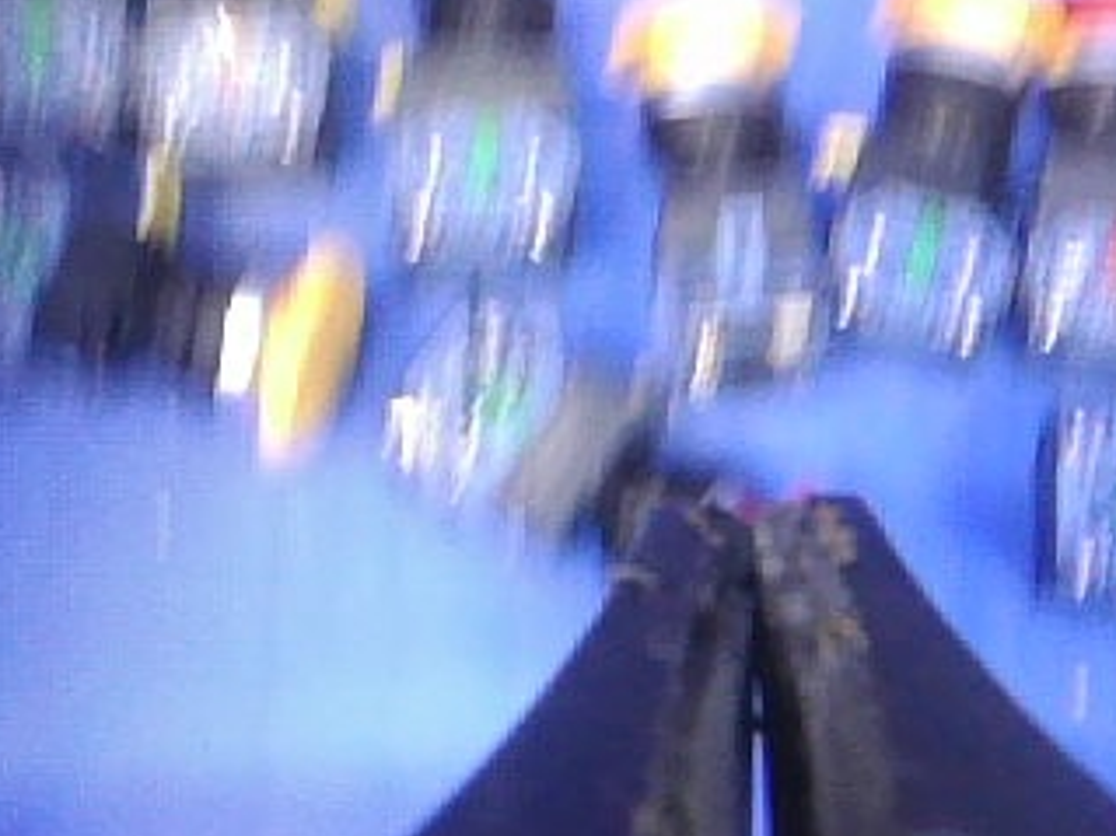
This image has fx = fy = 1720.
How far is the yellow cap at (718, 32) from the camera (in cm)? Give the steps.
True size ≈ 3.6 cm
Edge pixels: (614, 43), (795, 25)
Size in the image = √((795 - 614)² + (43 - 25)²) = 182 px
Depth = focal length × true size / size in the image = 1720 × 3.6 / 182 = 34.0 cm
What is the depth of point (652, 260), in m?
0.34
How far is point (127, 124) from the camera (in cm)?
32.2
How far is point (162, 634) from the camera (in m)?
0.32
